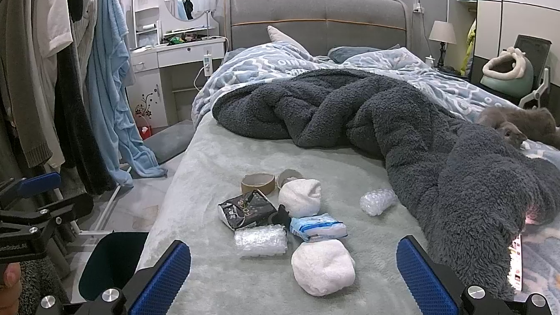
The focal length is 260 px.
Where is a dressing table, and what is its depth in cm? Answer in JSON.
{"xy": [176, 55], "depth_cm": 151.2}
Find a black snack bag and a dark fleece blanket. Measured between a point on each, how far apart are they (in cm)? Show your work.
Black snack bag: pixel (245, 210), depth: about 35.3 cm
Dark fleece blanket: pixel (398, 135), depth: about 41.3 cm
Difference in the image plane: about 27.2 cm
Depth difference = 41.3 - 35.3 = 6.0 cm
Total distance = sqrt(difference in the image plane^2 + depth difference^2) = sqrt(27.2^2 + 6.0^2) = 27.9 cm
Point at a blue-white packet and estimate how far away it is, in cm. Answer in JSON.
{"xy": [319, 227], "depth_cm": 27.9}
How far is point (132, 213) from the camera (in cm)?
100.8
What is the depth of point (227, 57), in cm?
150.9
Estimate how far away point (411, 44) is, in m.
2.02
